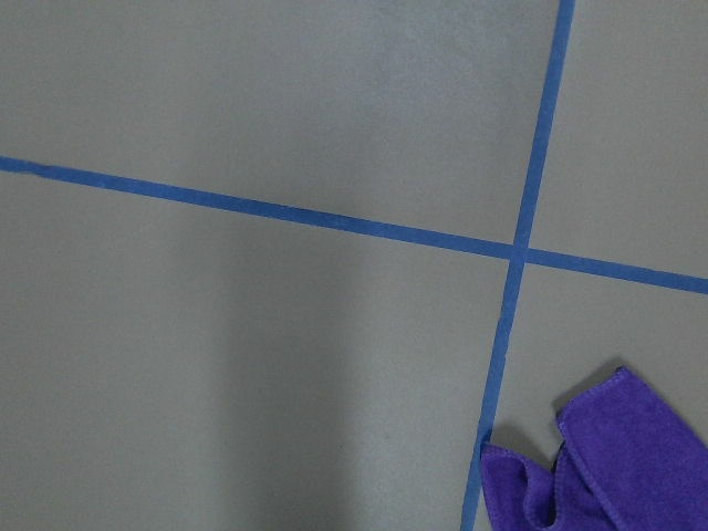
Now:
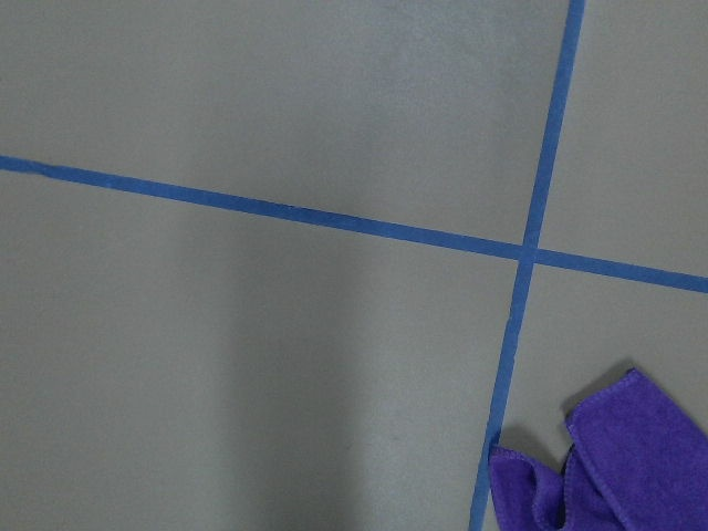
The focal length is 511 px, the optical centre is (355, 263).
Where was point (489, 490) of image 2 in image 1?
[481, 488]
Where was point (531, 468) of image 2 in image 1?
[522, 466]
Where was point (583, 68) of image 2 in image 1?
[573, 69]
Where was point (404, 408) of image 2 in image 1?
[396, 407]
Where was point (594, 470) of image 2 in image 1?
[585, 468]
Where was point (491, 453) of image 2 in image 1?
[483, 450]
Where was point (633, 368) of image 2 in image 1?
[622, 367]
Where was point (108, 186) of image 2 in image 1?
[102, 186]
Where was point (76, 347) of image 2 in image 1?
[70, 347]
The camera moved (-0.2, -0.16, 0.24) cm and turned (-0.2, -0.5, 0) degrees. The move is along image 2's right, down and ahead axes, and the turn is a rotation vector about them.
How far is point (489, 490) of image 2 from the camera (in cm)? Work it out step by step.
In image 1: (481, 488)
Lens distortion: small
Without the rotation = (481, 488) rotated by (0.2, 0.5, 0) degrees = (486, 486)
Parallax in y = 486 - 490 = -4 px, too small to triangulate
Estimated depth ≈ 34.5 cm
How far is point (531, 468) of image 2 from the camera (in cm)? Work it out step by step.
In image 1: (522, 466)
Lens distortion: small
Without the rotation = (522, 466) rotated by (0.2, 0.5, 0) degrees = (527, 465)
Parallax in x = 527 - 531 = -4 px, too small to triangulate
Estimated depth ≈ 33.4 cm
